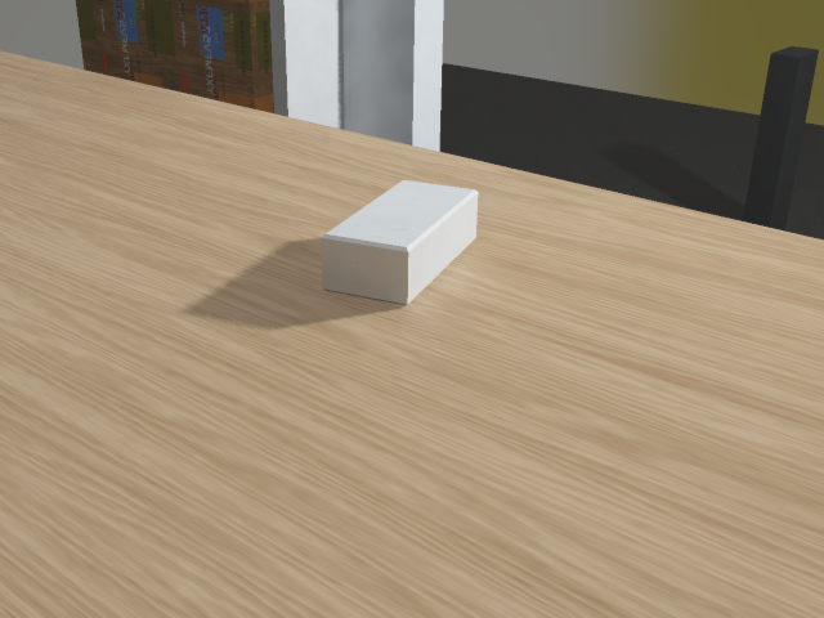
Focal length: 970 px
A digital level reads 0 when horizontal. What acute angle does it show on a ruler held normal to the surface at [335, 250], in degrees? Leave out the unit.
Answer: 0
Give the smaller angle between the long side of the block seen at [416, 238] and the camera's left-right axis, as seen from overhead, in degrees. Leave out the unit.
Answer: 68
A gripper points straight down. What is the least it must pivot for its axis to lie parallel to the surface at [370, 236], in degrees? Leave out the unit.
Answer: 88
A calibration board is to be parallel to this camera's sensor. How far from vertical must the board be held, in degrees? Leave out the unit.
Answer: 25
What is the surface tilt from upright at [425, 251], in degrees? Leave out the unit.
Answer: 0
